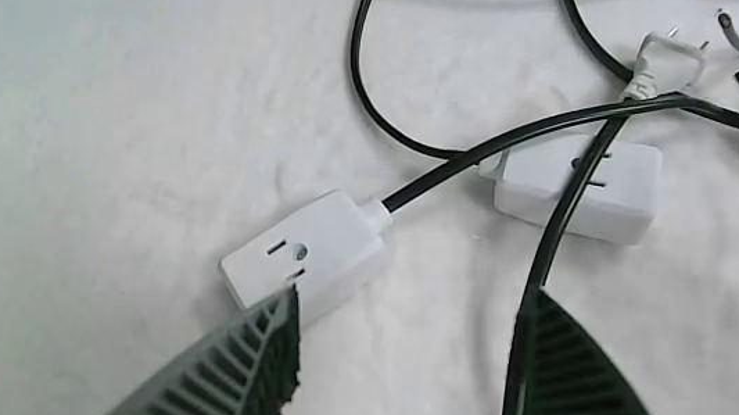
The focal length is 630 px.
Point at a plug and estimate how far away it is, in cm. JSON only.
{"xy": [322, 251], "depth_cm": 17.8}
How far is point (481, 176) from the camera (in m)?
0.20
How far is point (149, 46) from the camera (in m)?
0.24
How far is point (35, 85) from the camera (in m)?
0.24
